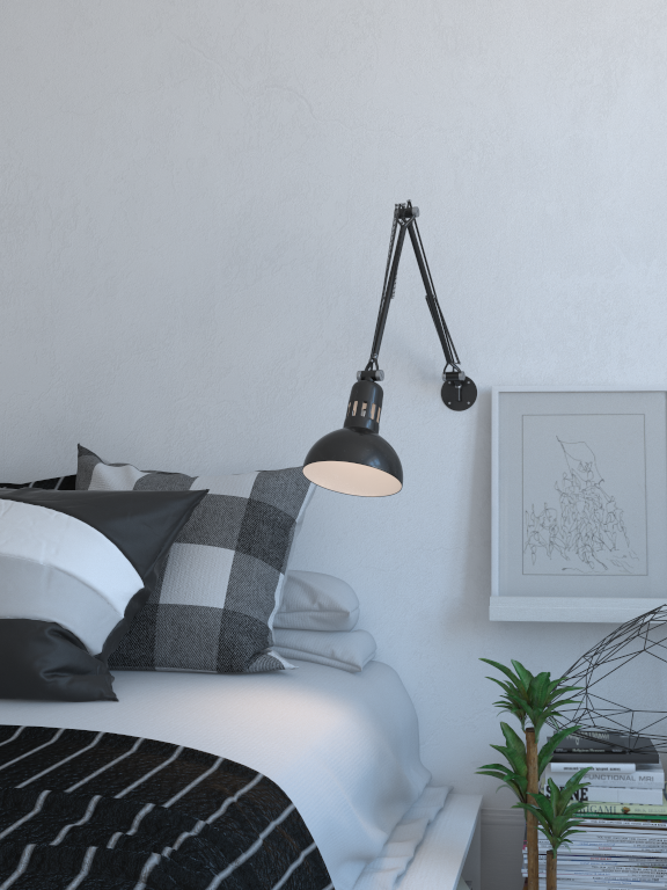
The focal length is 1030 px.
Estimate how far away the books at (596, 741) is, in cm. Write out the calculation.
Edges: (555, 748), (627, 748)
Physical span ≈ 16.4 cm
Span in the image = 627 − 555 = 72 px
Distance from the camera = focal length × physical span ÷ span in the image = 1030 × 16.4 ÷ 72 = 234.6 cm
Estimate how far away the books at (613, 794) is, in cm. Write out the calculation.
Edges: (577, 793), (662, 796)
Physical span ≈ 19.3 cm
Span in the image = √((662 − 577)² + (796 − 793)²) = 85 px
Distance from the camera = focal length × physical span ÷ span in the image = 1030 × 19.3 ÷ 85 = 233.9 cm
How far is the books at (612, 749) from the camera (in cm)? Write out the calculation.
Edges: (554, 750), (658, 753)
Physical span ≈ 23.5 cm
Span in the image = √((658 − 554)² + (753 − 750)²) = 104 px
Distance from the camera = focal length × physical span ÷ span in the image = 1030 × 23.5 ÷ 104 = 232.7 cm
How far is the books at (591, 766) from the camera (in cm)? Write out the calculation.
Edges: (548, 768), (636, 768)
Physical span ≈ 19.8 cm
Span in the image = 636 − 548 = 88 px
Distance from the camera = focal length × physical span ÷ span in the image = 1030 × 19.8 ÷ 88 = 231.8 cm
